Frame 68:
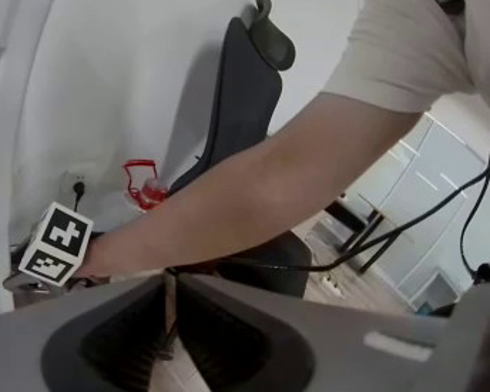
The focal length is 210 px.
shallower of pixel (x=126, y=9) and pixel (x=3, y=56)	Pixel (x=3, y=56).
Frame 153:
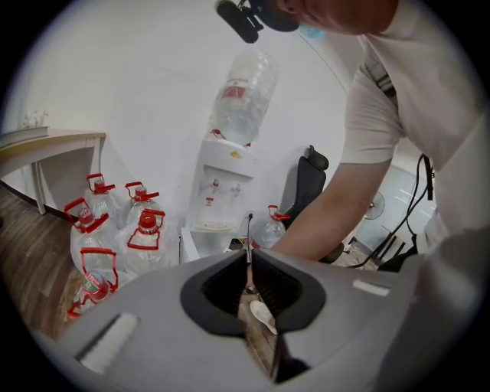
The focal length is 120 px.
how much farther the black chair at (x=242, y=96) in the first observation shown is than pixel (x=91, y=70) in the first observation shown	32.2 centimeters.
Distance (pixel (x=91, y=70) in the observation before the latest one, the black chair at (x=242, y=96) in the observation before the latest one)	46.3 centimeters.
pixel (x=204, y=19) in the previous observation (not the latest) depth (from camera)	50.2 centimeters.
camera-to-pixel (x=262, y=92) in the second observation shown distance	43.1 centimeters.
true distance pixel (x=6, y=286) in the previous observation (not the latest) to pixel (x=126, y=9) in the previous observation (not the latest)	60.7 centimeters.
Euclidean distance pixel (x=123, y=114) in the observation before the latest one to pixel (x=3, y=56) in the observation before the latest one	46.1 centimeters.
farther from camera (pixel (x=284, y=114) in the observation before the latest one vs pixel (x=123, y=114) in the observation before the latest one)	Pixel (x=284, y=114) in the observation before the latest one.
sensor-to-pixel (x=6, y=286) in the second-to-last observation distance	19.3 centimeters.
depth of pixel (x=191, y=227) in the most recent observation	53.3 centimeters.
